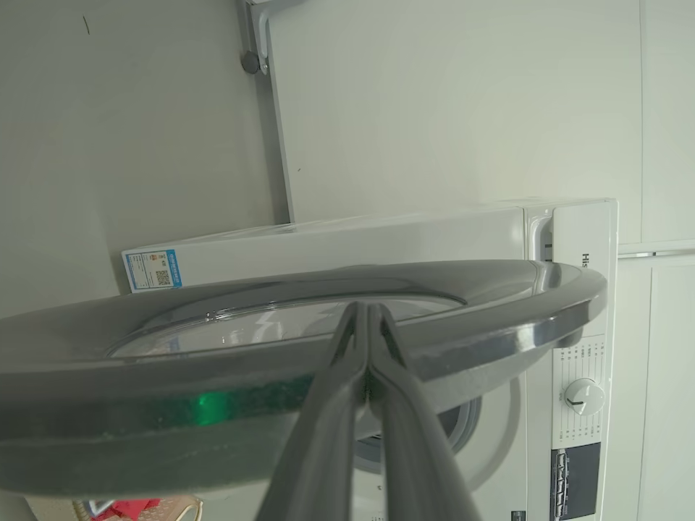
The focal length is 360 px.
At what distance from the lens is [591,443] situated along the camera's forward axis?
44.7cm

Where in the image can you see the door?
(127,404)

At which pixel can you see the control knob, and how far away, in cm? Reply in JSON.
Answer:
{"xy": [583, 397], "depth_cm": 42.8}

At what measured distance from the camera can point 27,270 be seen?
51.5 centimetres

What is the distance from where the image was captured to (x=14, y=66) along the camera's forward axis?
52.4cm

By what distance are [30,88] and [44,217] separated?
201 millimetres

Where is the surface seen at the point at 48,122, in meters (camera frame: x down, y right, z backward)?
(-0.218, -0.471, -0.568)

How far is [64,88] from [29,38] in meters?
0.080

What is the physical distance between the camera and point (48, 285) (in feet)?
1.774

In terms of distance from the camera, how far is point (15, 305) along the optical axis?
493mm

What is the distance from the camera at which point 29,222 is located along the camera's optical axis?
0.524 m

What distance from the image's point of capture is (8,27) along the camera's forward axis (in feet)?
1.693

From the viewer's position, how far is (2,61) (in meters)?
0.507

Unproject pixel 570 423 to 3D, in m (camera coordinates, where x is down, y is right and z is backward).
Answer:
(0.218, 0.296, -0.445)
